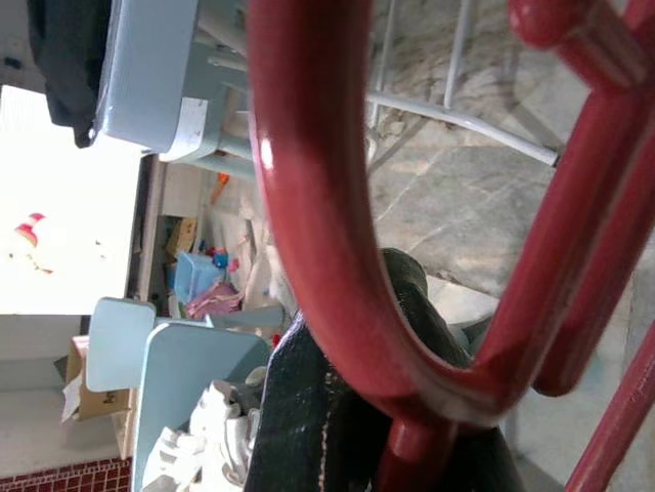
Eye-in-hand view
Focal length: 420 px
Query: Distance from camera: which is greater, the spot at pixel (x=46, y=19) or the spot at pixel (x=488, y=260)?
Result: the spot at pixel (x=488, y=260)
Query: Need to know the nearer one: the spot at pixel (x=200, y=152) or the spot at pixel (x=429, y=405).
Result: the spot at pixel (x=429, y=405)
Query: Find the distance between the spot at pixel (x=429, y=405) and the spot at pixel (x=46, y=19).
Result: approximately 58.4 cm
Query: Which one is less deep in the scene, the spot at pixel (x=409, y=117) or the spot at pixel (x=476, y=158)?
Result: the spot at pixel (x=476, y=158)
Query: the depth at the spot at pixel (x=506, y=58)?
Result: approximately 88.3 cm
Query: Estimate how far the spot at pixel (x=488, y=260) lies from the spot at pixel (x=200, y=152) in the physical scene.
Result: approximately 81.1 cm
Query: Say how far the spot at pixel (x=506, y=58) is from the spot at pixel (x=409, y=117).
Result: approximately 28.1 cm
